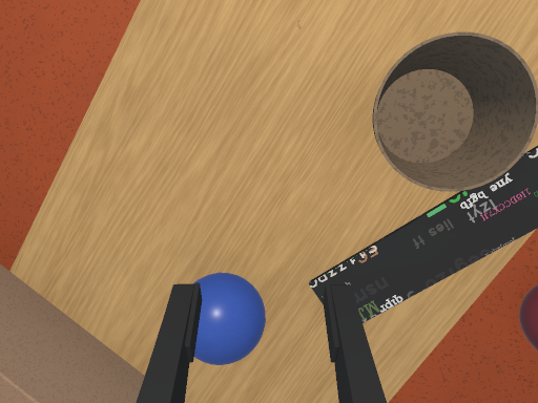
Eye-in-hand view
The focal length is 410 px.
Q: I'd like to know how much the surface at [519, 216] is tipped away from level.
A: 0 degrees.
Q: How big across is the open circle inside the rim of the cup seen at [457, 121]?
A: 2 in.
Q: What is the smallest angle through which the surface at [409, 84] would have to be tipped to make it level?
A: 0 degrees.
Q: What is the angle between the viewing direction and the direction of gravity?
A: 14 degrees.
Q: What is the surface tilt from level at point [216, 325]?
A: 21 degrees.
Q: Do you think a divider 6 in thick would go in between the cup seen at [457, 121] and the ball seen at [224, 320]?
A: No.
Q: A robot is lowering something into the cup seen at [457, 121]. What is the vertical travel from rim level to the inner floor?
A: 2 in.
